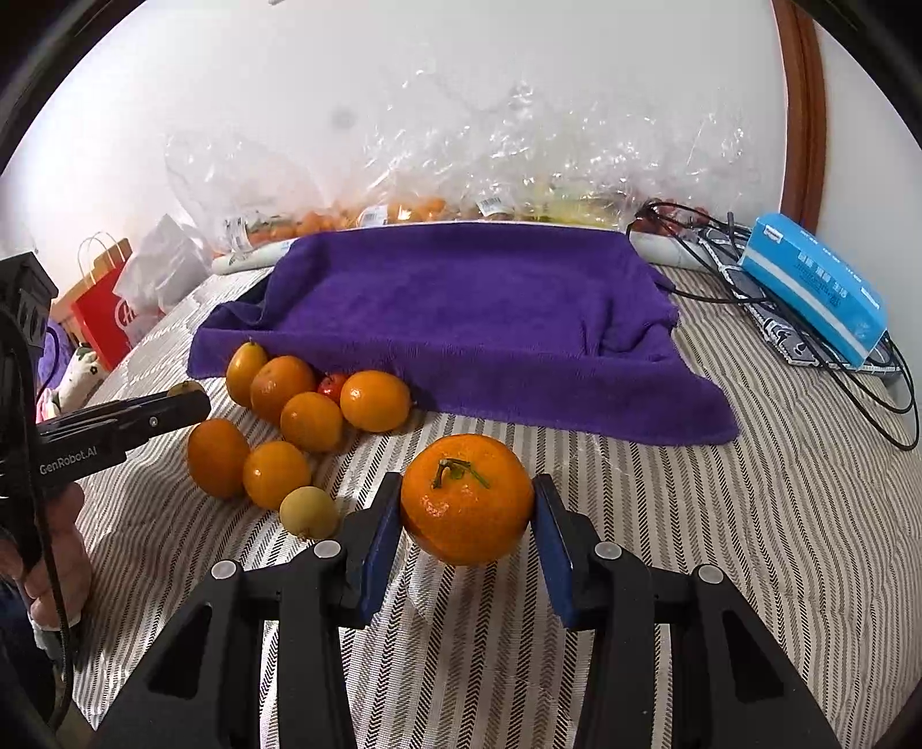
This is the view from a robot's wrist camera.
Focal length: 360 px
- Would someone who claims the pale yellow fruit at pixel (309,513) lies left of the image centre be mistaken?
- no
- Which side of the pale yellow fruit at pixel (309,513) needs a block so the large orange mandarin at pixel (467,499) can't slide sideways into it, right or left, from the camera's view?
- right
